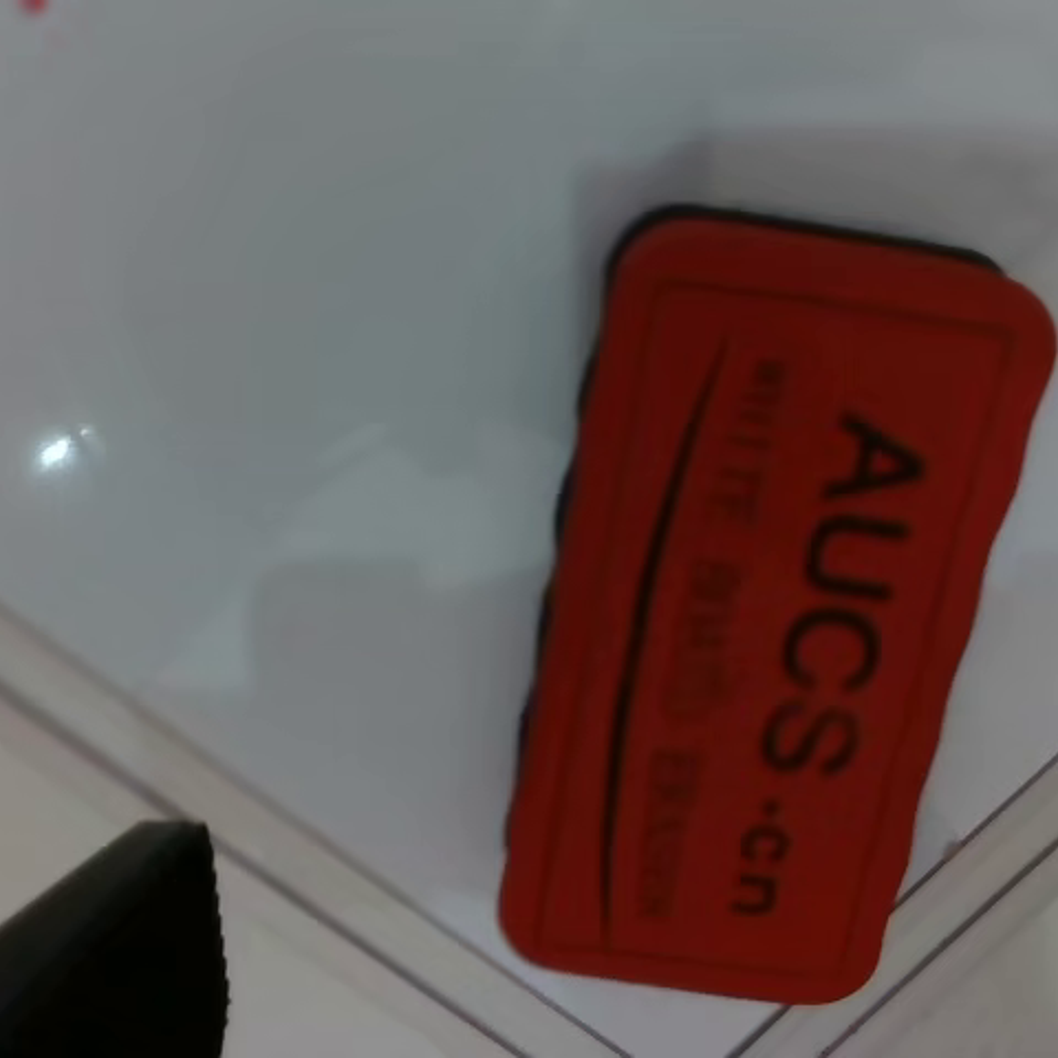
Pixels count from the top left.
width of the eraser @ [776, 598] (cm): 5.5
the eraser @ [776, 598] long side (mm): 110
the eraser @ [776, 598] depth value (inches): 6.9
